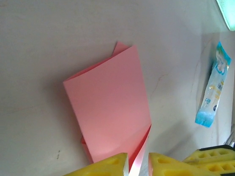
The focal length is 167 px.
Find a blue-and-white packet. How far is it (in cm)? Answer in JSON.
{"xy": [212, 91], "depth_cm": 34.5}
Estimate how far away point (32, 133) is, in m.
0.115
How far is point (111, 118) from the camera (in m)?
0.167
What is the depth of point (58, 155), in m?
0.131
